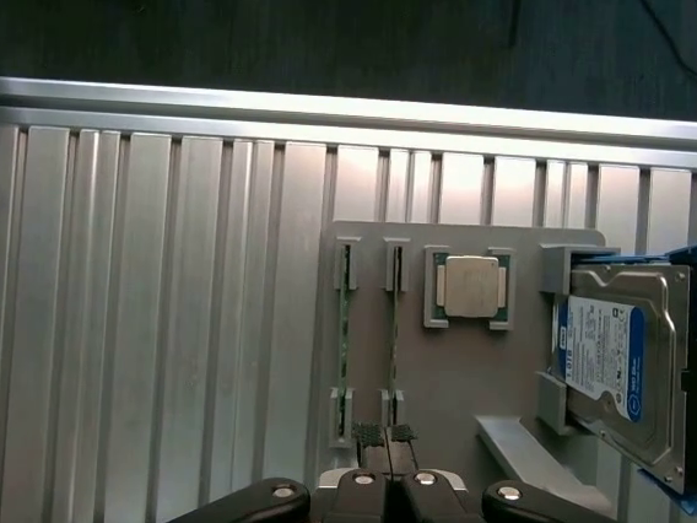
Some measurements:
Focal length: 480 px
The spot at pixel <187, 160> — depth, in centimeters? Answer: 37.0 centimeters.
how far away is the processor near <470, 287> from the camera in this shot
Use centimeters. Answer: 34.2 centimeters.
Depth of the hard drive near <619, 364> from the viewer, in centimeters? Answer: 25.8 centimeters.
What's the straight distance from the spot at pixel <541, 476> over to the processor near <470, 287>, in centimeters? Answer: 13.1 centimeters.
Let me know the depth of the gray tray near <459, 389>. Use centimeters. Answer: 35.6 centimeters.
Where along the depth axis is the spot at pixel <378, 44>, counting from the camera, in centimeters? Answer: 121.8 centimeters.
